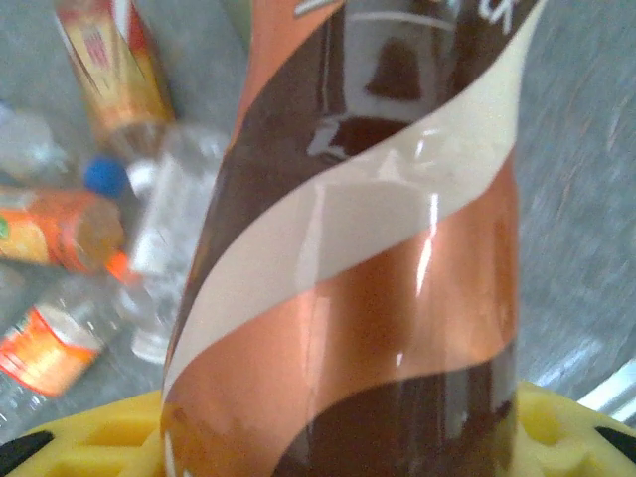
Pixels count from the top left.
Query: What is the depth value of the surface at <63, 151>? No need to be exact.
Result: 32 cm
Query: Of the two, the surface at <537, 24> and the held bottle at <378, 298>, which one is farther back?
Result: The surface at <537, 24>
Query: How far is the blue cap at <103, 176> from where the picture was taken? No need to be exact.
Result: 31 cm
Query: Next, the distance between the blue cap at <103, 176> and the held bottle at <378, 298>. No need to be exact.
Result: 32 cm
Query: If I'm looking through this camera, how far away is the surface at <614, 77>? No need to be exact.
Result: 34 cm
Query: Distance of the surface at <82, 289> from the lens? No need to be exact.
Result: 30 cm
